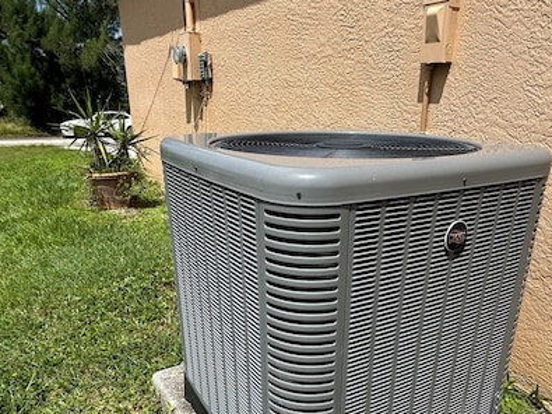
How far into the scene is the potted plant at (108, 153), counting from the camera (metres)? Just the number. 4.575
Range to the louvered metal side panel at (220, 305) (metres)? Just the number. 1.337
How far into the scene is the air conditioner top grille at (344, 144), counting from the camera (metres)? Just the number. 1.649
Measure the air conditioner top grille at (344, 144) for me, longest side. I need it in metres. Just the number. 0.736
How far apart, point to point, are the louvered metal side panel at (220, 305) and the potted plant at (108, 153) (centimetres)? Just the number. 371.1
